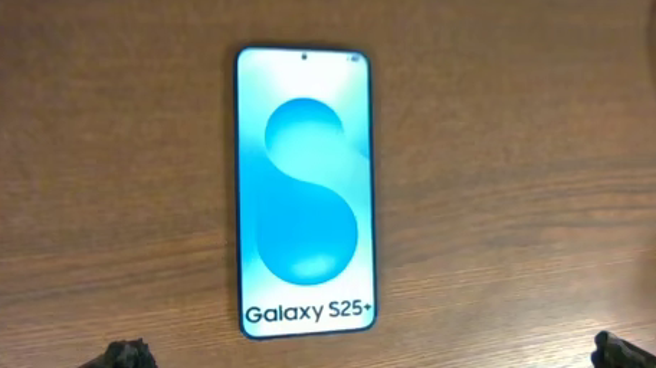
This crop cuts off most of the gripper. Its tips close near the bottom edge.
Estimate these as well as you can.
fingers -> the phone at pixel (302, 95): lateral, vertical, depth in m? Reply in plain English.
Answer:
Estimate: 0.042m to the left, 0.011m up and 0.187m forward.
